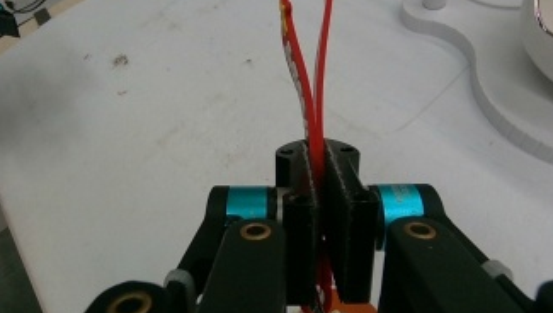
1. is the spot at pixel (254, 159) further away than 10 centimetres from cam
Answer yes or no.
Yes
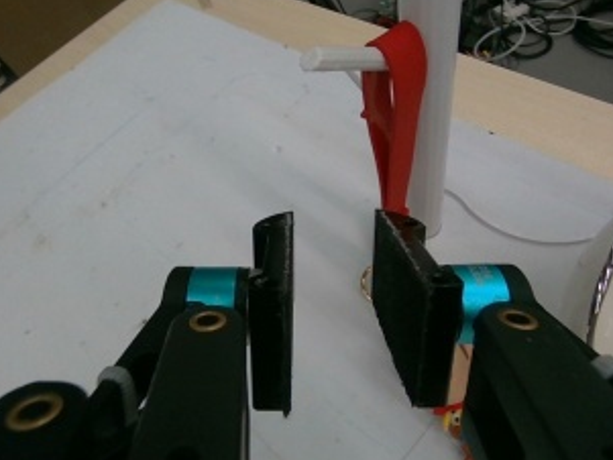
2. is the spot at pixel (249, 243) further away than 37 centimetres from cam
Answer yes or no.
No
